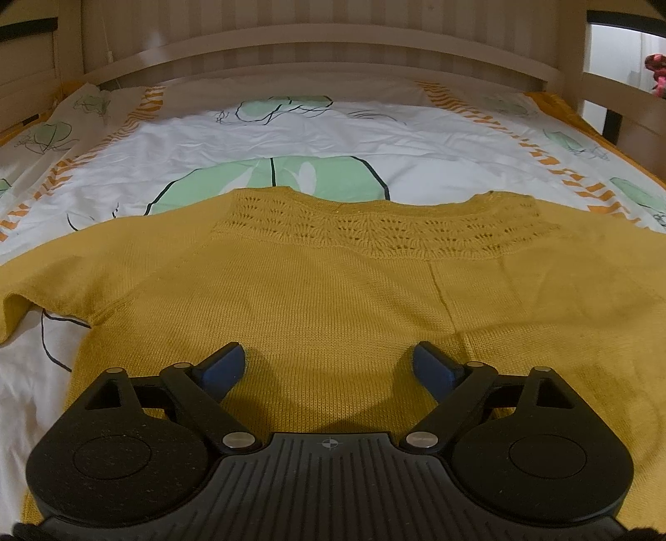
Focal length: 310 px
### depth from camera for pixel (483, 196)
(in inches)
Approximately 10 inches.

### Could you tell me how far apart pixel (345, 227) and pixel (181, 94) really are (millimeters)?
My estimate is 840 millimeters.

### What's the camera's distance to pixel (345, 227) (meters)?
It's about 0.21 meters away.

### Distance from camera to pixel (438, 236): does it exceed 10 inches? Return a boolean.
false

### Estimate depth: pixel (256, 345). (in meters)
0.13 meters from the camera.

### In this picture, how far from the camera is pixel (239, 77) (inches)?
About 29 inches from the camera.

